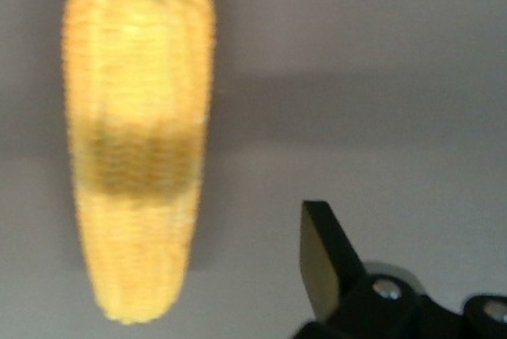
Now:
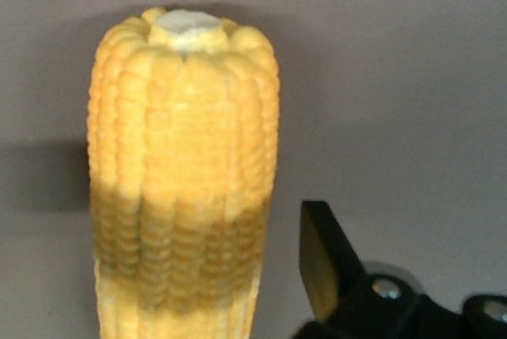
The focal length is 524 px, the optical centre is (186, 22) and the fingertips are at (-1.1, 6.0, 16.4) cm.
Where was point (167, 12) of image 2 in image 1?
out of view
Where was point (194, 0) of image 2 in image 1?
out of view
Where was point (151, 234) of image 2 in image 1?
[110, 128]
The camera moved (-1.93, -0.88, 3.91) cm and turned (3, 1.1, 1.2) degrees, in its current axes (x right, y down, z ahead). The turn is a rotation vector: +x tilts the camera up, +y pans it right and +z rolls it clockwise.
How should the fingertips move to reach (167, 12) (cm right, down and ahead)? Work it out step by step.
In image 1: out of view, so can't triangulate
Depth: about 14.6 cm
Right of the camera = (x - centre x) * depth / focal length = (167 - 186) * 14.6 / 524 = -0.5 cm
Down from the camera = (y - centre y) * depth / focal length = (12 - 22) * 14.6 / 524 = -0.3 cm
Offset = (right, down, depth) - fingertips = (-0.5, -0.3, 14.6) - (-1.1, 6.0, 16.4) = (0.6, -6.3, -1.8) cm
Between the fingers? no
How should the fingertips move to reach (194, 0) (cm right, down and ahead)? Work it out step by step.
In image 1: out of view, so can't triangulate
Depth: about 15.7 cm
Right of the camera = (x - centre x) * depth / focal length = (194 - 186) * 15.7 / 524 = 0.2 cm
Down from the camera = (y - centre y) * depth / focal length = (0 - 22) * 15.7 / 524 = -0.7 cm
Offset = (right, down, depth) - fingertips = (0.2, -0.7, 15.7) - (-1.1, 6.0, 16.4) = (1.3, -6.7, -0.7) cm
Between the fingers? no
